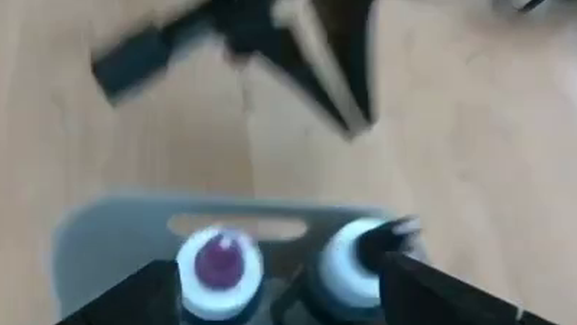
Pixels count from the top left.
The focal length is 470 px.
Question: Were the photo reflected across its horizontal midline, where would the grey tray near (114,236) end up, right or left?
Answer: left

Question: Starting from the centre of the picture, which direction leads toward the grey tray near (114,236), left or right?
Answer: left

